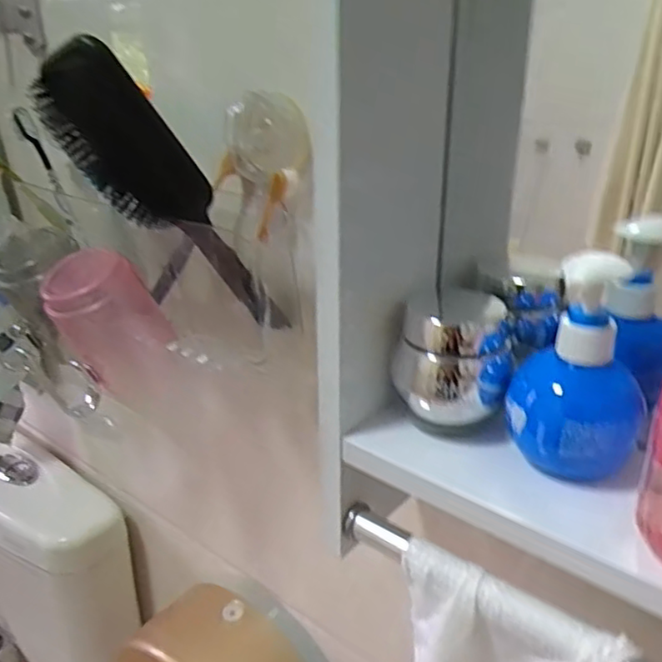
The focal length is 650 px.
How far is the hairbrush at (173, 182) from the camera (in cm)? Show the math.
Edge pixels: (67, 40), (283, 327)
Real span parallel to the image plane ≈ 25.1 cm
Span in pixels = √((283 - 67)² + (327 - 40)²) = 359 px
Distance = focal length × real span / span in pixels = 650 × 25.1 / 359 = 45.4 cm
